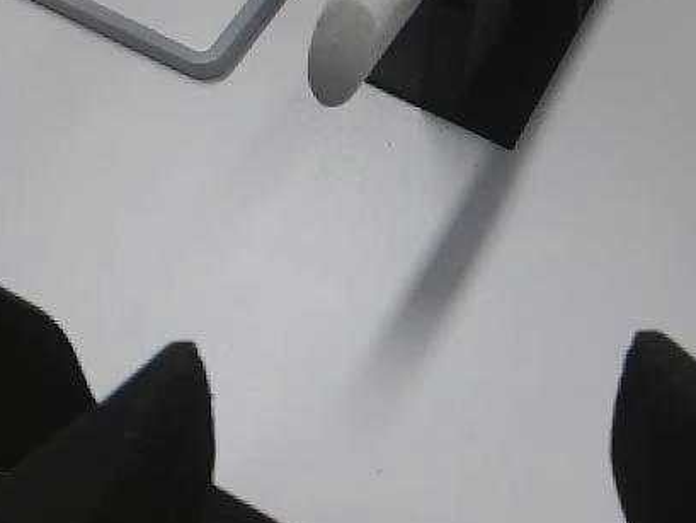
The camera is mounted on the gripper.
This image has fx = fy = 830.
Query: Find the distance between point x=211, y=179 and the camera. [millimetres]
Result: About 363 millimetres
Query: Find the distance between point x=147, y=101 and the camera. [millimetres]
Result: About 379 millimetres
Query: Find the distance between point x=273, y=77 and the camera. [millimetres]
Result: About 383 millimetres
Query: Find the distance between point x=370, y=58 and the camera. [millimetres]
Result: About 225 millimetres
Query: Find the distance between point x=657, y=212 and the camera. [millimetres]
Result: About 351 millimetres
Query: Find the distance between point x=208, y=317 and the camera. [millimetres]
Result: About 339 millimetres
